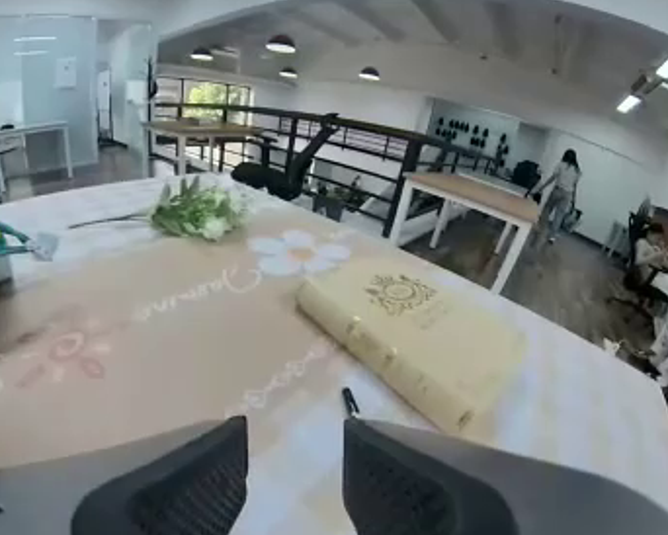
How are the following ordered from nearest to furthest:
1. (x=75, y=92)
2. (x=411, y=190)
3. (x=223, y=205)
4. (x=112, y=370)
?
(x=112, y=370) → (x=223, y=205) → (x=411, y=190) → (x=75, y=92)

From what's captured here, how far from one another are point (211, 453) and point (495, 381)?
0.240 metres

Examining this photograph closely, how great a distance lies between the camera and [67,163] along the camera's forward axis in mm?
3099

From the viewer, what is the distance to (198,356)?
24.3 centimetres

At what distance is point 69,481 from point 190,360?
0.689 feet

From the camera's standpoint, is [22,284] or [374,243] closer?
[22,284]

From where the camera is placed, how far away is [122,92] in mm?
3916

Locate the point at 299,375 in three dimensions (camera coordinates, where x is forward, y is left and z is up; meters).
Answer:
(0.253, 0.029, -0.097)

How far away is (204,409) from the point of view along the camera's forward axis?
0.198 meters

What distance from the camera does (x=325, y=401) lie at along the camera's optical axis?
0.769ft

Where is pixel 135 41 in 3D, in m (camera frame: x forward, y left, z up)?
(3.587, 3.181, 3.861)

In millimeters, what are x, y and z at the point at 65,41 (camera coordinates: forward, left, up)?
(2667, 3809, 3430)

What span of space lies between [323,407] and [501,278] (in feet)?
5.430

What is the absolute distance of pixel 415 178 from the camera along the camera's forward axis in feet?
5.833

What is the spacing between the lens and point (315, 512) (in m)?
0.152

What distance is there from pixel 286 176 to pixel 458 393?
245.9cm

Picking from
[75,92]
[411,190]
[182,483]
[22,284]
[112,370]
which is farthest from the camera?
[75,92]

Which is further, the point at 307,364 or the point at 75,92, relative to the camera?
the point at 75,92

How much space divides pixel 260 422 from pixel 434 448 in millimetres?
164

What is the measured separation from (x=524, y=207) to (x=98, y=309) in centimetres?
212.2

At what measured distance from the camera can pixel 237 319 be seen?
30.0 centimetres

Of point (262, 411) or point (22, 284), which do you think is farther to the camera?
point (22, 284)

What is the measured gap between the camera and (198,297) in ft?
1.043
